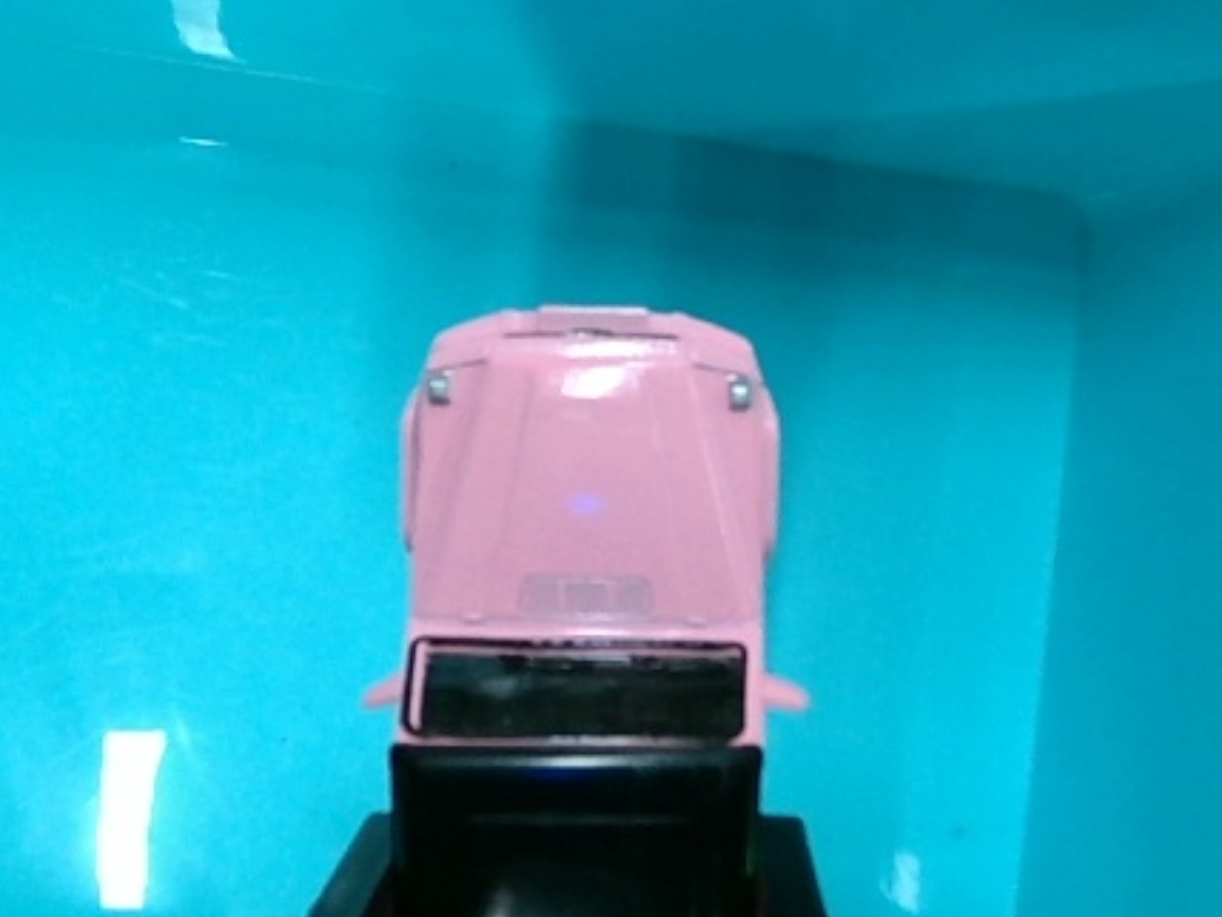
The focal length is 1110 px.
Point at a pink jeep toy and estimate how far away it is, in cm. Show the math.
Location: (588, 448)
Endpoints: (587, 740), (591, 307)
Size in the image = √((591 - 587)² + (740 - 307)²) = 433 px
True size ≈ 6.0 cm
Distance = focal length × true size / size in the image = 1110 × 6.0 / 433 = 15.4 cm
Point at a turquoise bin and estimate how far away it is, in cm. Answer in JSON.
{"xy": [163, 101], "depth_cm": 22.9}
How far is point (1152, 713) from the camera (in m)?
0.240
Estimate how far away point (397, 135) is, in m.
0.239
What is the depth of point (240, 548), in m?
0.237
